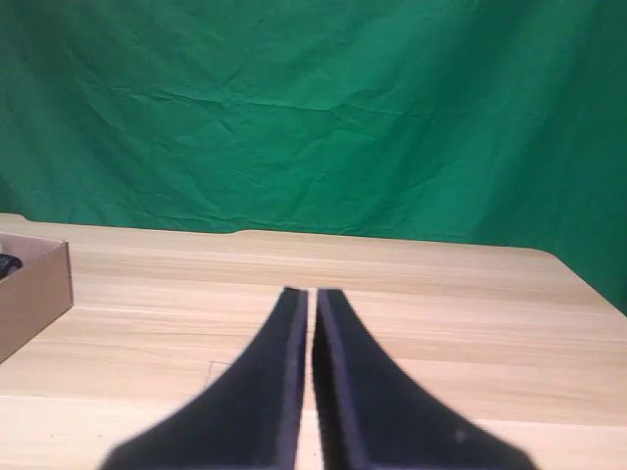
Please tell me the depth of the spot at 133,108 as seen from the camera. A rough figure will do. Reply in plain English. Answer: The depth is 1009 mm.
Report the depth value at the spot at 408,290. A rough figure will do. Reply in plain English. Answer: Its depth is about 648 mm.
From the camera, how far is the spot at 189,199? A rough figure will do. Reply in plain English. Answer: Around 1078 mm.
